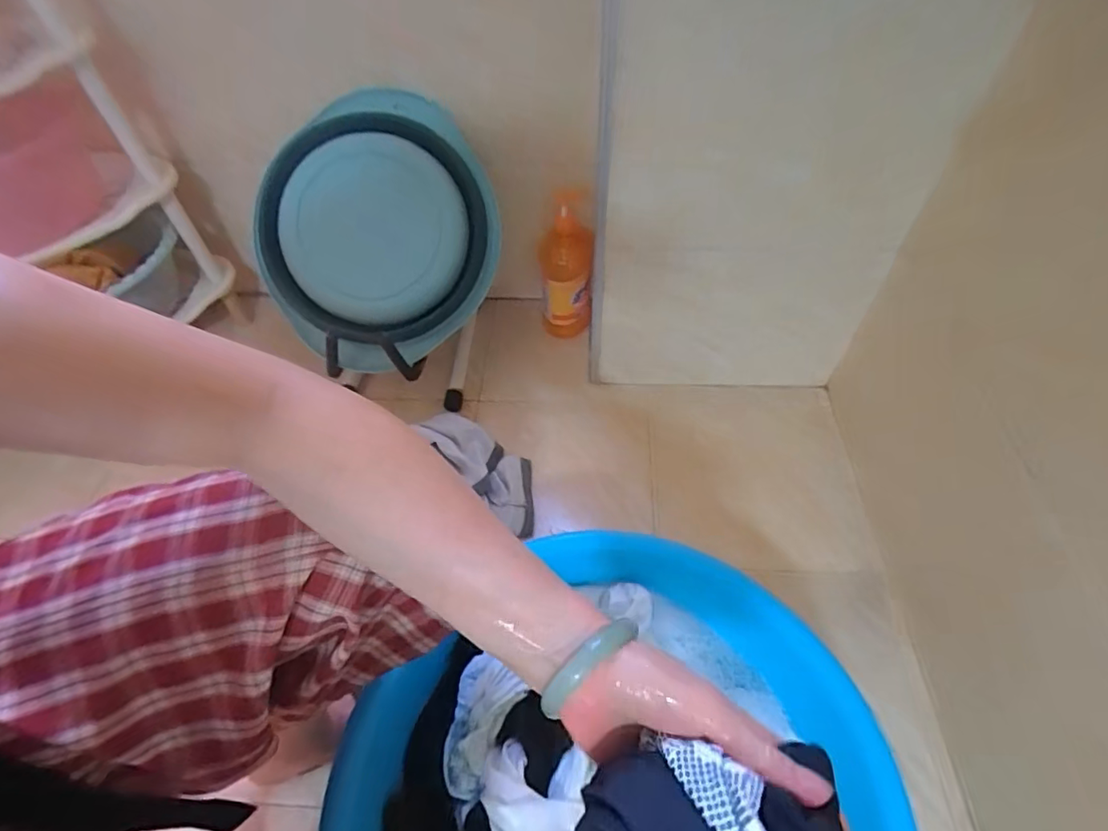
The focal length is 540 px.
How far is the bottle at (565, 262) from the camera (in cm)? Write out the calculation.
Edge pixels: (565, 188), (565, 337)
Physical size ~ 26.9 cm
Apparent size = 337 - 188 = 149 px
Depth = focal length * physical size / apparent size = 540 * 26.9 / 149 = 97.5 cm
